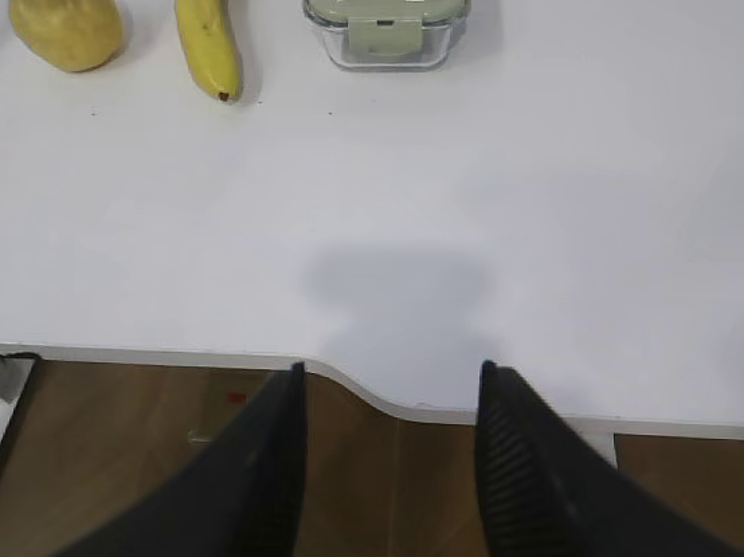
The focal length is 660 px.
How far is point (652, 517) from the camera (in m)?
0.074
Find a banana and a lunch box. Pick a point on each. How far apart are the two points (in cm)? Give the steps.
Banana: at (208, 38), depth ≈ 43.2 cm
Lunch box: at (384, 19), depth ≈ 40.5 cm
Offset across the image ≈ 11.5 cm
Depth offset = 43.2 - 40.5 = 2.7 cm
Distance = sqrt(offset across the image^2 + depth offset^2) = sqrt(11.5^2 + 2.7^2) = 11.8 cm
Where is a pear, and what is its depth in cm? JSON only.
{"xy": [63, 22], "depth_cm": 42.7}
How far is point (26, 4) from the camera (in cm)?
42.0
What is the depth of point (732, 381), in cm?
32.6
